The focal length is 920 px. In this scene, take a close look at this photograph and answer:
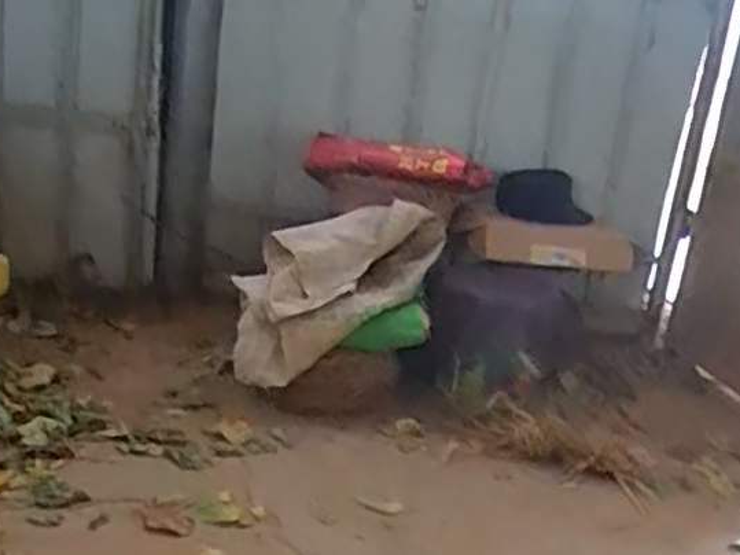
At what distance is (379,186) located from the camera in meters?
1.98

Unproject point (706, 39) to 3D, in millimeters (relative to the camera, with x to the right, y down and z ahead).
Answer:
(801, -569, 2249)

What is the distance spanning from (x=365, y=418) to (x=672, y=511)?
1.923 ft

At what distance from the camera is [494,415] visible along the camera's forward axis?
71.24 inches

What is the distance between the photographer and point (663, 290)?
2.46 m

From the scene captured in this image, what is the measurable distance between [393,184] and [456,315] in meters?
0.32

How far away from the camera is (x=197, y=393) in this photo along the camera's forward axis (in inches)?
75.06

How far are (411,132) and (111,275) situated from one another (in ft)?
3.38

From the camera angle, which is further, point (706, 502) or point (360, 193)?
point (360, 193)

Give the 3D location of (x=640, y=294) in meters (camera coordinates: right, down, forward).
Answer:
(0.693, 0.044, 2.410)

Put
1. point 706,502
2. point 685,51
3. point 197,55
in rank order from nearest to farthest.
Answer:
point 706,502, point 197,55, point 685,51

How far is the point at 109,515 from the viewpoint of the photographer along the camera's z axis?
145.6 centimetres

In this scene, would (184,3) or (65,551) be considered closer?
(65,551)

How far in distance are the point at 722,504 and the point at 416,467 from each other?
0.57 metres

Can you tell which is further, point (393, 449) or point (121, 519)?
point (393, 449)

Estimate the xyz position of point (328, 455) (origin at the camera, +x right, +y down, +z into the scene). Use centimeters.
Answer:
(-7.9, 34.1, 176.9)

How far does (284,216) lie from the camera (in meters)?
2.50

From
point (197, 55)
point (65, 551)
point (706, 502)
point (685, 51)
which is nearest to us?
point (65, 551)

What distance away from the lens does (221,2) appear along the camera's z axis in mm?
1912

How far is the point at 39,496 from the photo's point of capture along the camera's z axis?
1.51 metres

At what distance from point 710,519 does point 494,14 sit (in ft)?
3.96

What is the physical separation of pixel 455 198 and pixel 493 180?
0.345 feet

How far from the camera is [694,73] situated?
2271mm
